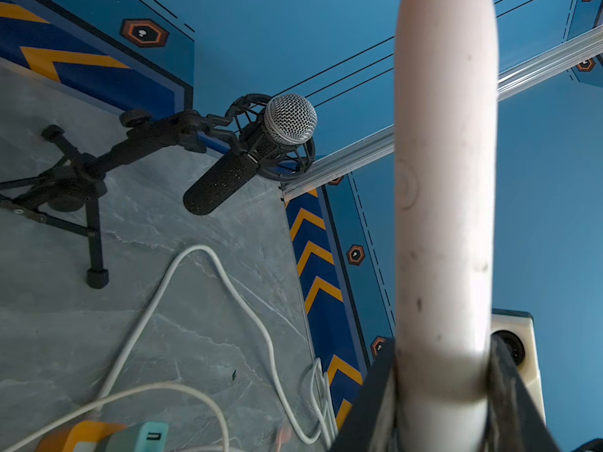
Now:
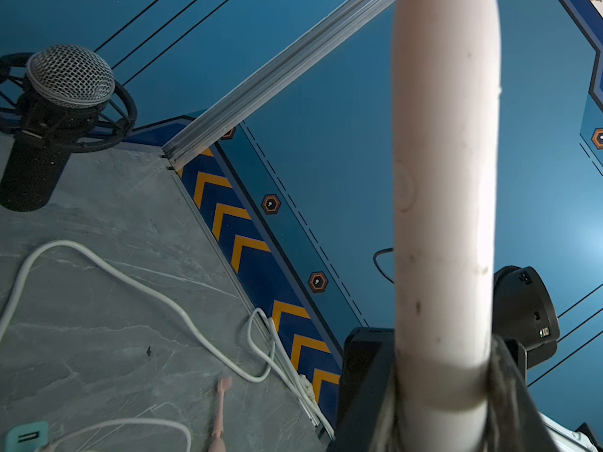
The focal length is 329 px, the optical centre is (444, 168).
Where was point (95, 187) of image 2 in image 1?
[233, 203]
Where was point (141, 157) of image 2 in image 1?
[266, 185]
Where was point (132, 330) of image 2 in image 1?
[227, 348]
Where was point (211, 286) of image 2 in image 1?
[290, 323]
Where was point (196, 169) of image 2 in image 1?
[300, 205]
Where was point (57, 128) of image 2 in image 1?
[267, 157]
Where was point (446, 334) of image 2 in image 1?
moved
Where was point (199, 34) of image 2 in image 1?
[350, 96]
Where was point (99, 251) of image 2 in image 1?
[222, 262]
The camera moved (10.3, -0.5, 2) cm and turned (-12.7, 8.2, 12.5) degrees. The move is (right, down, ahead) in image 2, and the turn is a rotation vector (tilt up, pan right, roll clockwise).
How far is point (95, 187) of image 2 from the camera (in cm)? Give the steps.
Match in image 1: (233, 203)
Lens distortion: small
With the camera's turn undone = (233, 203) rotated by (12.7, -8.2, -12.5) degrees = (170, 185)
Disparity in x = 170 - 95 = 75 px
Pixels from centre = 170 - 444 = -274 px
Depth = (focal length * move right - pixels from centre * move ahead) / disparity = (329 * 10.3 - (-274) * 2) / 75 = (3388.7 - (-548)) / 75 = 3936.7 / 75 = 52.5 cm
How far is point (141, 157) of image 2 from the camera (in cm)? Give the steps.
Match in image 1: (266, 185)
Lens distortion: small
With the camera's turn undone = (266, 185) rotated by (12.7, -8.2, -12.5) degrees = (201, 158)
Disparity in x = 201 - 141 = 60 px
Pixels from centre = 201 - 444 = -243 px
Depth = (focal length * move right - pixels from centre * move ahead) / disparity = (329 * 10.3 - (-243) * 2) / 60 = (3388.7 - (-486)) / 60 = 3874.7 / 60 = 64.6 cm
